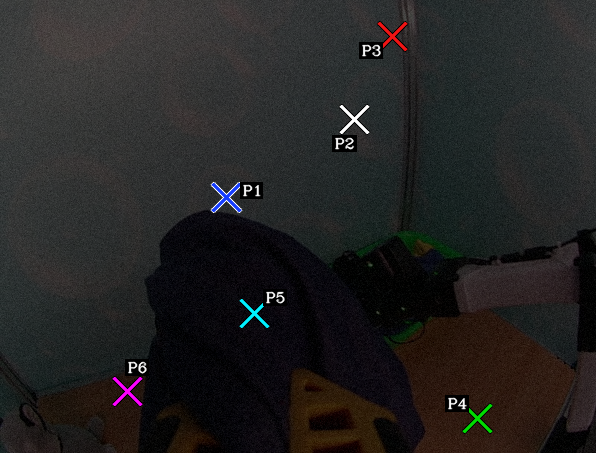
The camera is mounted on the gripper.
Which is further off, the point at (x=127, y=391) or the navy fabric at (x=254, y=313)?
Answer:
The point at (x=127, y=391)
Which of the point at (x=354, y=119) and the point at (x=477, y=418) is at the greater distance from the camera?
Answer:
The point at (x=354, y=119)
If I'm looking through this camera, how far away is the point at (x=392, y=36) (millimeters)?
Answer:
Roughly 668 millimetres
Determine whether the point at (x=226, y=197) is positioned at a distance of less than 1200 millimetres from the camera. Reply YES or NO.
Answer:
YES
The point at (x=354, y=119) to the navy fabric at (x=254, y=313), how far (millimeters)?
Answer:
Roughly 713 millimetres
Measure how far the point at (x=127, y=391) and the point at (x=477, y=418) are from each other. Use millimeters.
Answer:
Roughly 720 millimetres
